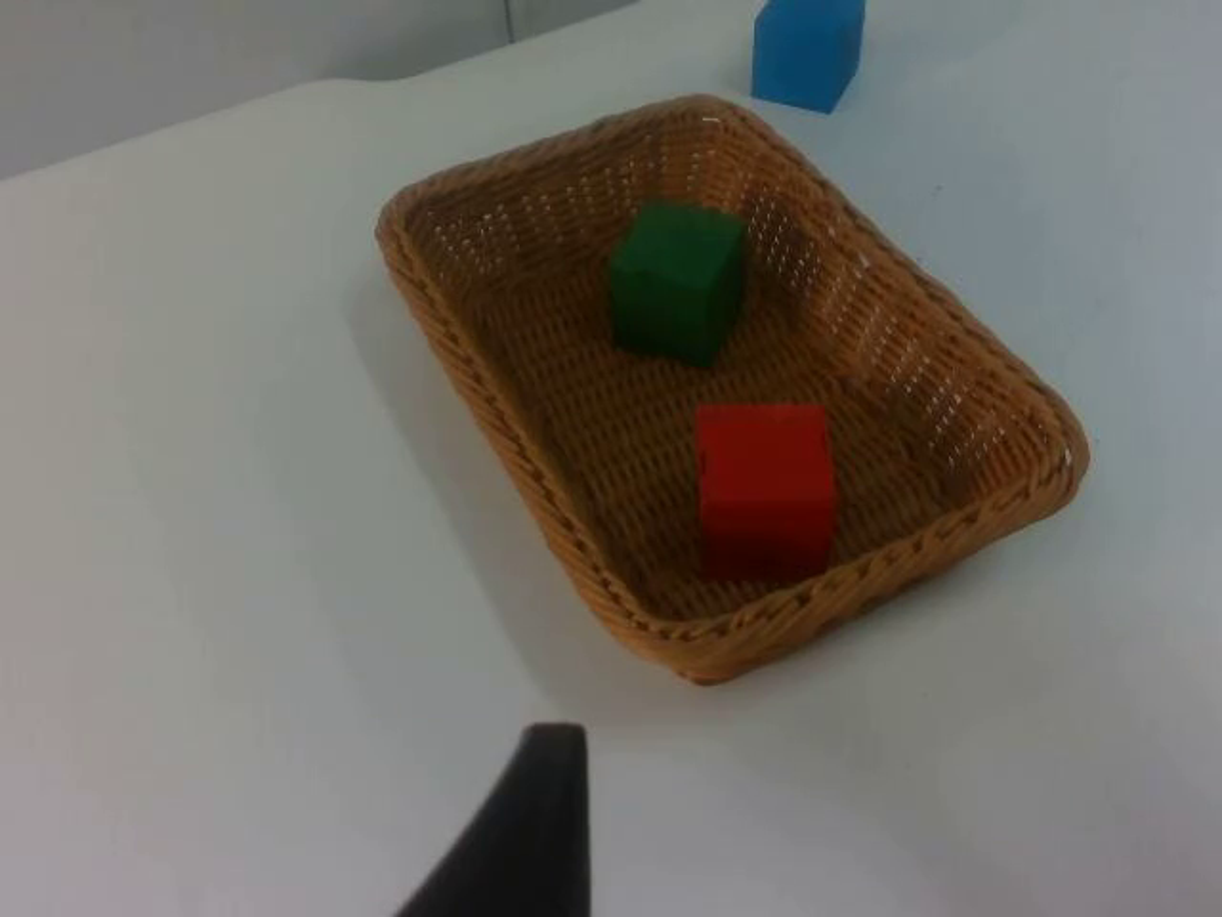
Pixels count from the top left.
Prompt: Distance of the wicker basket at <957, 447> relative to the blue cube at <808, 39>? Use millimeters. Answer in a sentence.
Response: The straight-line distance between the blue cube at <808, 39> and the wicker basket at <957, 447> is 289 millimeters.

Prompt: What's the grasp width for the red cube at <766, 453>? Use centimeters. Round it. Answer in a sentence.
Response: The red cube at <766, 453> is roughly 5 centimeters across.

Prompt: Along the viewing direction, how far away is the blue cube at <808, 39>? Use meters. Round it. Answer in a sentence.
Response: The blue cube at <808, 39> lies at roughly 0.65 meters from the camera.

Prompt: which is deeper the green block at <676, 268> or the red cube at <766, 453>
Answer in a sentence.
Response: For the green block at <676, 268> versus the red cube at <766, 453>, the deeper object is the green block.

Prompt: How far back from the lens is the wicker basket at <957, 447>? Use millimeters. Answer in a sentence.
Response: The z-distance from the camera to the wicker basket at <957, 447> is 478 millimeters.

